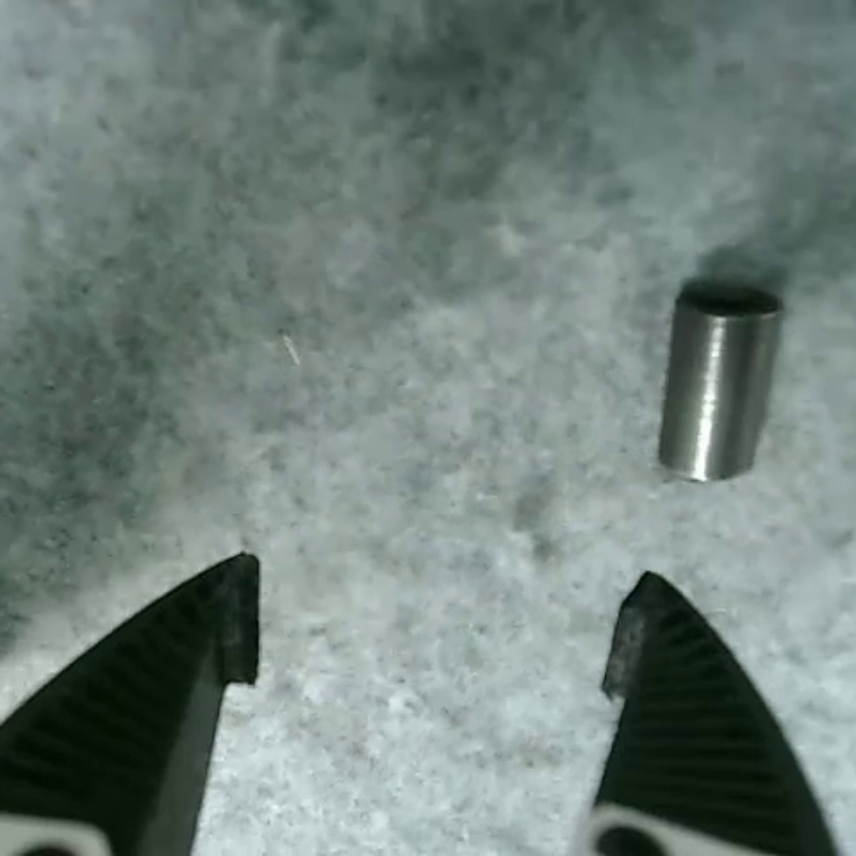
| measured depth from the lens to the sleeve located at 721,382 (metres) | 0.15 |
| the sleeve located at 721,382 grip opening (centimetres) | 2 |
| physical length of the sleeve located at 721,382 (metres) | 0.04 |
